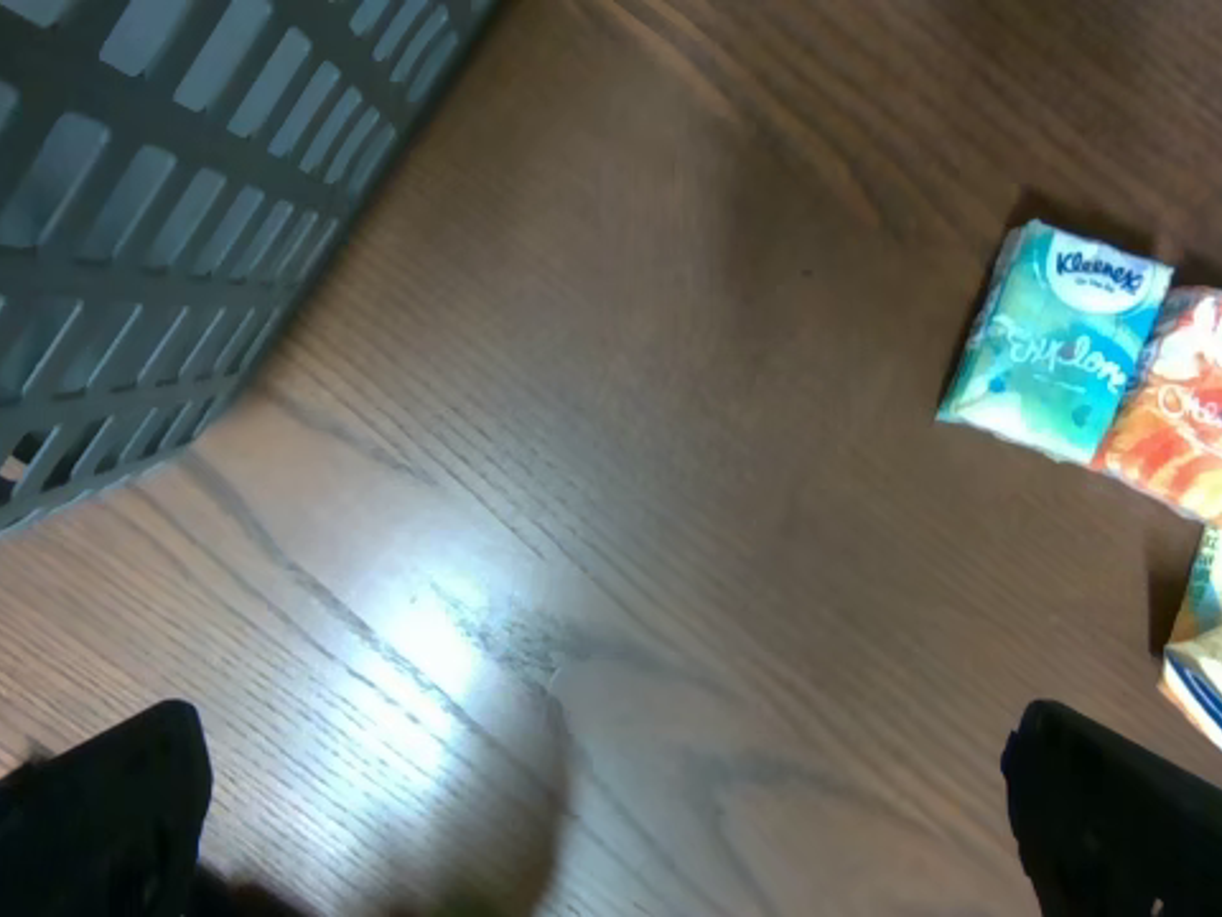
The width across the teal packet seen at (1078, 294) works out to 54 millimetres.
